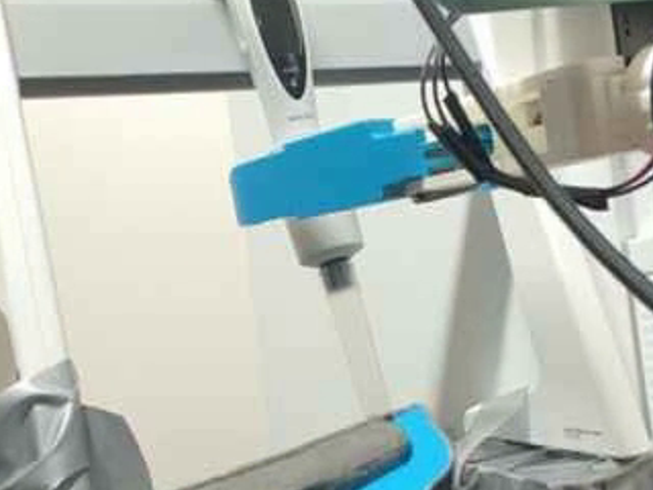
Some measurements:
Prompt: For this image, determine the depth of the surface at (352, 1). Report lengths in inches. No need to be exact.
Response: Approximately 20 inches.

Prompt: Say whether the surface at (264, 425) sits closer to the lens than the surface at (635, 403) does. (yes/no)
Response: no

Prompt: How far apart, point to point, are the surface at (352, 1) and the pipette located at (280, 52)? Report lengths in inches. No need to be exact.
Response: 3 inches

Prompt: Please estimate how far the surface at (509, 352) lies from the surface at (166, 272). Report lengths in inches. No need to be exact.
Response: 13 inches or so.

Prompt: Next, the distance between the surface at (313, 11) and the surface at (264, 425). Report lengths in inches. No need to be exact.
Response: It's about 17 inches.

